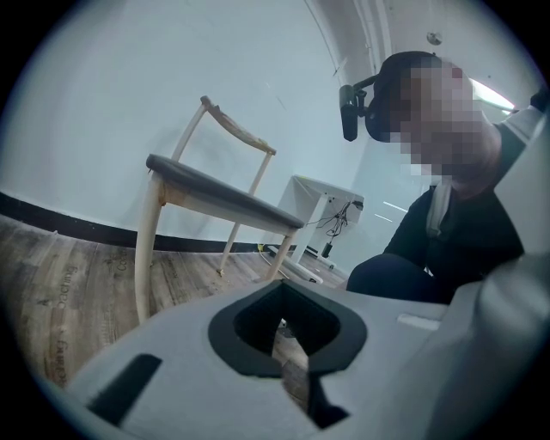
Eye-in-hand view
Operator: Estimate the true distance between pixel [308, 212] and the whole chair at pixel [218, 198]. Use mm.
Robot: About 1447mm.
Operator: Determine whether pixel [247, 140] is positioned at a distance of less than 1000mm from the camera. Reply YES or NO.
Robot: YES.
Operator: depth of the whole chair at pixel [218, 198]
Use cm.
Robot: I'd say 19.0cm.
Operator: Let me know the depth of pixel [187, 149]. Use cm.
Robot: It's roughly 46.2cm from the lens.
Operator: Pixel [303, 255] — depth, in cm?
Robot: 181.1cm or so.
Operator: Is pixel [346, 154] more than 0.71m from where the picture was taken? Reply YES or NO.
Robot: YES.
